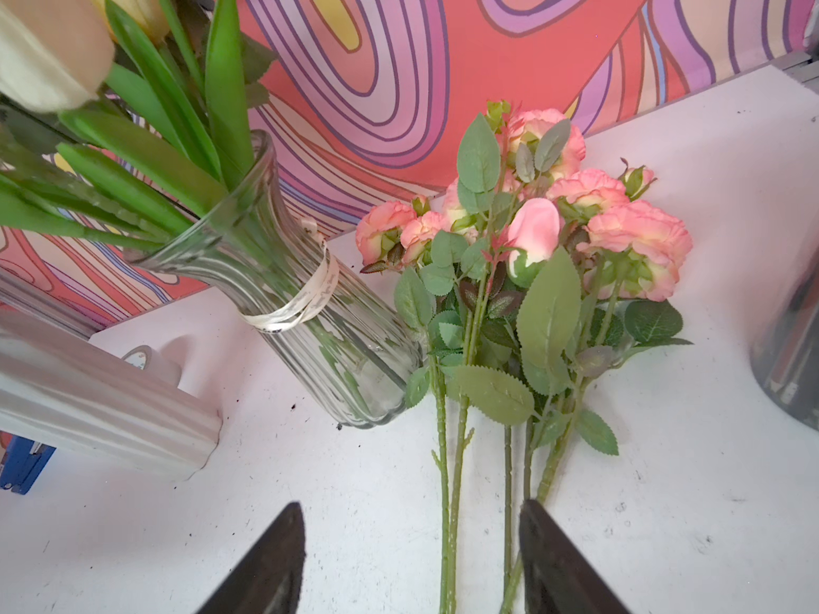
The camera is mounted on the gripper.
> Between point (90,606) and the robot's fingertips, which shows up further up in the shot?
the robot's fingertips
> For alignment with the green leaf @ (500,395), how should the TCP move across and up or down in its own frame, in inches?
2.2 to the right, 2.5 down
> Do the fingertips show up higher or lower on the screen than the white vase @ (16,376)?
lower
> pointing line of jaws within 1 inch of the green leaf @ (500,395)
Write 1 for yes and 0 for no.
0
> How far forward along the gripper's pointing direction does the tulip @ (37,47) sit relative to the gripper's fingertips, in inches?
2.6
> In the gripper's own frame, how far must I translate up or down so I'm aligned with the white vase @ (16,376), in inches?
2.6 down
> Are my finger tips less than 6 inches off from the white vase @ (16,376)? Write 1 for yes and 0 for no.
0
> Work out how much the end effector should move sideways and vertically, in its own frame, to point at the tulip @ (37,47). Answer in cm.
11.5 to the left, 10.8 up
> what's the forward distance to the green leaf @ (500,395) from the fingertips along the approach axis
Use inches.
5.2
